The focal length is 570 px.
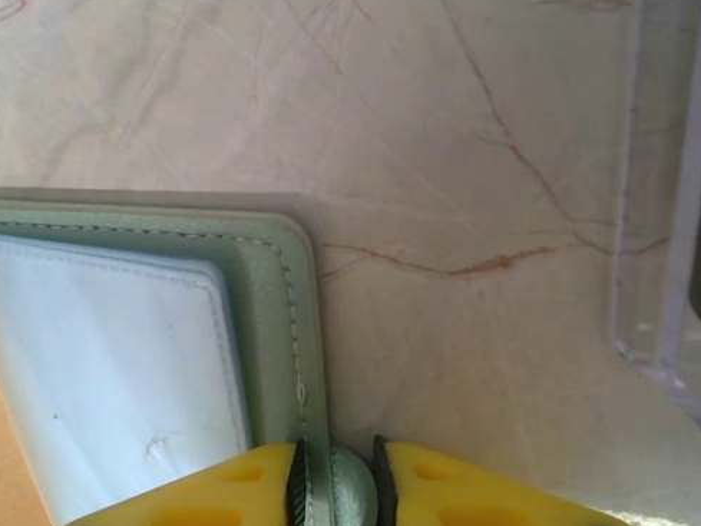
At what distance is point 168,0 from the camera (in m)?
0.069

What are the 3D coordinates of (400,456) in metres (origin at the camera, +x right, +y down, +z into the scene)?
(0.007, 0.028, 0.083)

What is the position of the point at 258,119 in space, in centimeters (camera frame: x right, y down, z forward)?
(-1.2, -1.9, 7.3)

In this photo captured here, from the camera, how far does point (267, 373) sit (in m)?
0.087

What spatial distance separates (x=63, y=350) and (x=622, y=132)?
9.1 centimetres

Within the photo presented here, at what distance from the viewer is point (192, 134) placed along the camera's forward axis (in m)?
0.077

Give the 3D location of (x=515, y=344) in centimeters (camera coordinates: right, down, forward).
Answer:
(2.2, 1.1, 7.8)

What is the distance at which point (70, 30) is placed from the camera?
75 mm

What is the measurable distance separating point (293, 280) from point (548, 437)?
0.044m

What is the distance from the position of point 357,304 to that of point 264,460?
0.086 feet

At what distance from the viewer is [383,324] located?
3.23 inches

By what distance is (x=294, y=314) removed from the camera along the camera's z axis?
83 millimetres

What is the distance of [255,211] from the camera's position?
7.9 centimetres

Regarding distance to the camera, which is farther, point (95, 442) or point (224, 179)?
point (95, 442)

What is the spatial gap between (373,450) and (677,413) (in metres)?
0.044

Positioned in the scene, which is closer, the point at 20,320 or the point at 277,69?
the point at 277,69

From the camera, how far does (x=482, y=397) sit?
83 millimetres

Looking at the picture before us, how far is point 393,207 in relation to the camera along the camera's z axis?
0.074 metres

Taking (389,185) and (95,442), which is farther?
(95,442)

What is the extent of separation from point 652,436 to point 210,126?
7.4 cm
